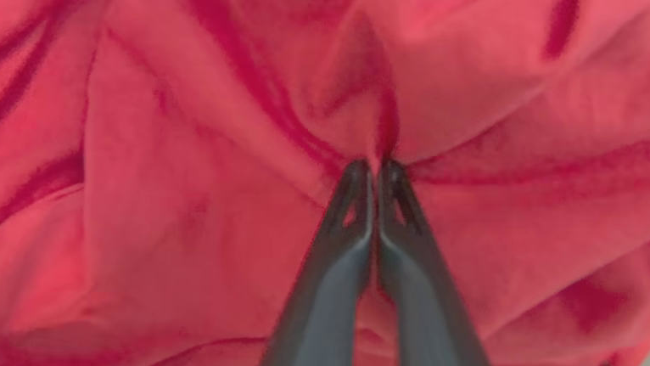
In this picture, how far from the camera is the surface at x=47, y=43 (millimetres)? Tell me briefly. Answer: The camera is separated from the surface at x=47, y=43 by 111 mm.
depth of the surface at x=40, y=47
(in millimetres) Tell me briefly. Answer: The surface at x=40, y=47 is at a depth of 109 mm.
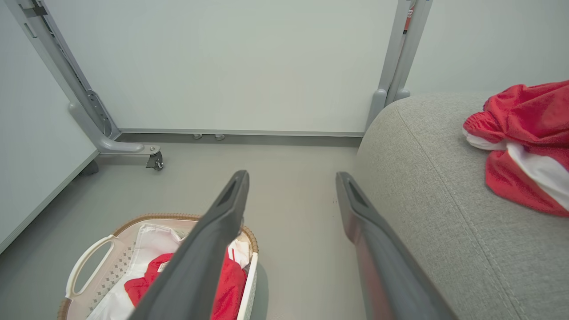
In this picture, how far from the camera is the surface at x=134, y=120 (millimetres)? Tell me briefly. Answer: The camera is separated from the surface at x=134, y=120 by 800 mm.
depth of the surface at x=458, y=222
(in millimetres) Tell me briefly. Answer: The surface at x=458, y=222 is at a depth of 221 mm.
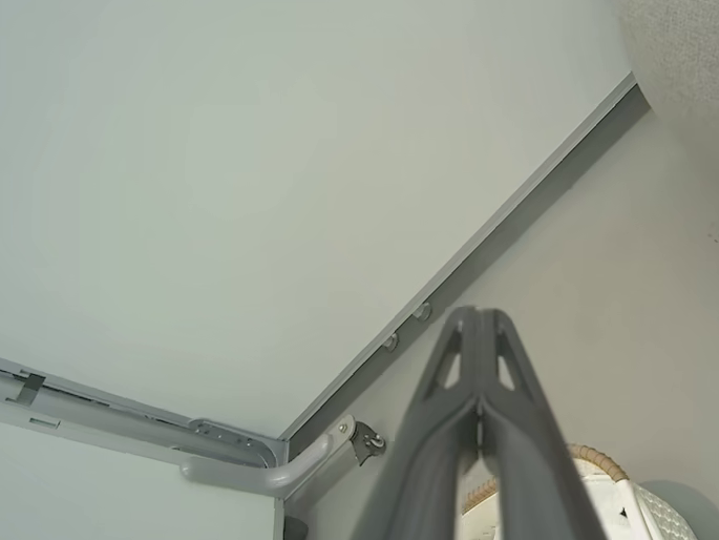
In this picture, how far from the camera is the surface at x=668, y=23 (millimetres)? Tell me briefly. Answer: The camera is separated from the surface at x=668, y=23 by 285 mm.
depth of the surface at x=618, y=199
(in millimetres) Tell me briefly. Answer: The surface at x=618, y=199 is at a depth of 663 mm.
